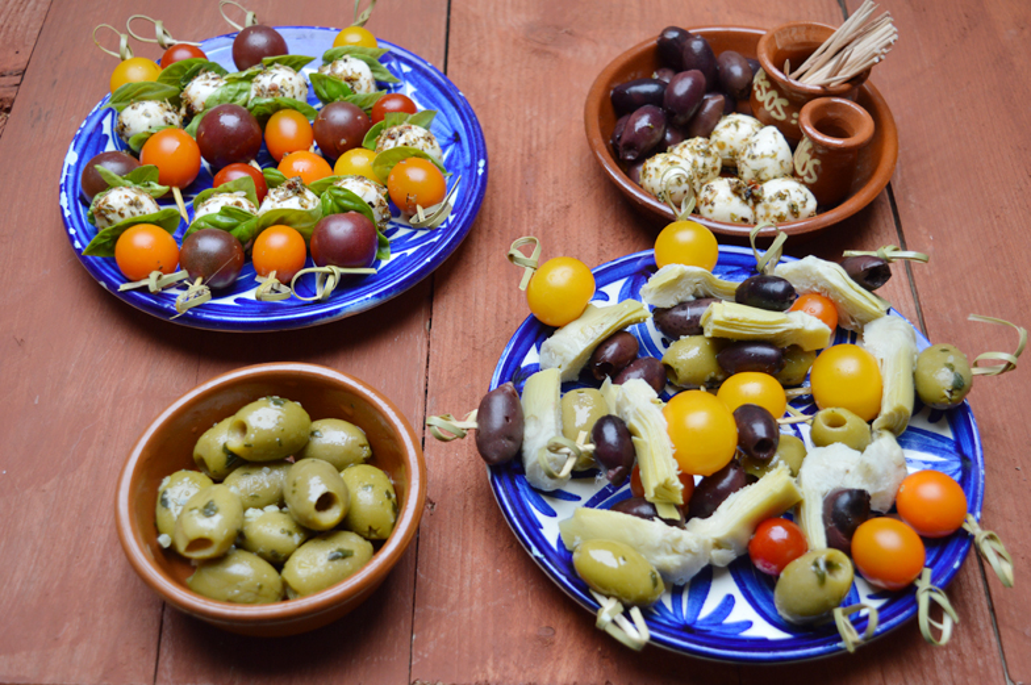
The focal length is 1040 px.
Would the kalamata olive @ (500,425) be farther from the viewpoint than the small terracotta cup @ (788,91)? Answer yes or no.
no
Need depth of the blue and white ceramic plate @ (738,587) from the camera. Report lengths in inches. Just the number.
13.4
Depth check: which is nearer the camera, the green olive @ (237,579) or the point at (429,216)?
green olive @ (237,579)
I want the depth gap: how far behind the yellow cherry tomato @ (701,431) is the point at (474,5)? Report lengths in inches. Just the number.
8.9
Relative to the camera, is the point at (61,29) nearer than the point at (42,414)? Answer yes or no.
no
